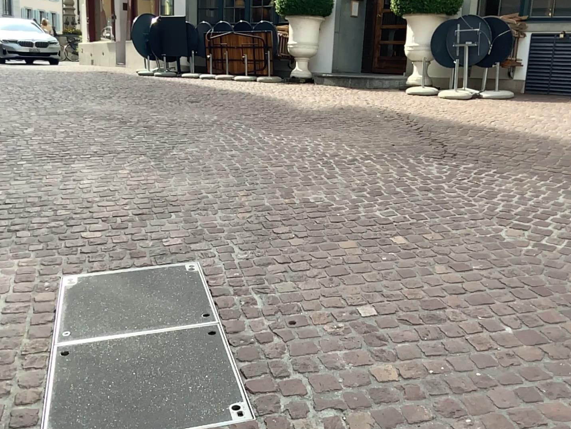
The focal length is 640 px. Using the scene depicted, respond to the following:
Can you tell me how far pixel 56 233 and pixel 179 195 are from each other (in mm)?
955

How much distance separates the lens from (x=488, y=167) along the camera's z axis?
499 cm

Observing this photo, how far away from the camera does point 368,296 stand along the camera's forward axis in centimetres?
287

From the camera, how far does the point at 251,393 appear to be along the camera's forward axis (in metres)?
2.18

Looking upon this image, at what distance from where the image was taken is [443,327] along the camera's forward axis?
262cm

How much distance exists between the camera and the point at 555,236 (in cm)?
357

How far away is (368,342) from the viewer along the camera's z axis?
2495 millimetres

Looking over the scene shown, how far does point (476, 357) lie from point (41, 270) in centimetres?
205

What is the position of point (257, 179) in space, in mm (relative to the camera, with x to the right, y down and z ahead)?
(-204, -254, 4667)

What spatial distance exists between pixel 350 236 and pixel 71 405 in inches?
74.3

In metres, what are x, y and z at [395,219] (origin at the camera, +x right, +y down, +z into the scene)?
(0.67, 0.03, 3.88)

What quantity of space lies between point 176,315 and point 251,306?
32 cm

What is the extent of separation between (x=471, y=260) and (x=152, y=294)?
62.9 inches

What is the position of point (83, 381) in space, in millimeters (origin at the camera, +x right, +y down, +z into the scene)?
(-709, 584, 2243)

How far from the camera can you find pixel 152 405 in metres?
2.11

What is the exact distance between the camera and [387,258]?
3295 millimetres

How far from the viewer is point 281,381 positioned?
2.24 metres
